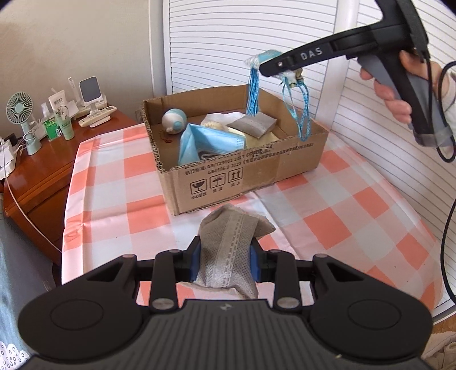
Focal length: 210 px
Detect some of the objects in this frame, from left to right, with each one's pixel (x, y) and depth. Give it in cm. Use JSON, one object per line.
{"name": "green bottle", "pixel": [62, 119], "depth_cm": 44.8}
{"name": "white remote control", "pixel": [91, 118], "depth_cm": 52.9}
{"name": "blue and white ball", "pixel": [174, 121], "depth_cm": 34.5}
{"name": "blue face mask", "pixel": [197, 142], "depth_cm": 30.7}
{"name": "cardboard box", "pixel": [201, 184], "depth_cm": 24.2}

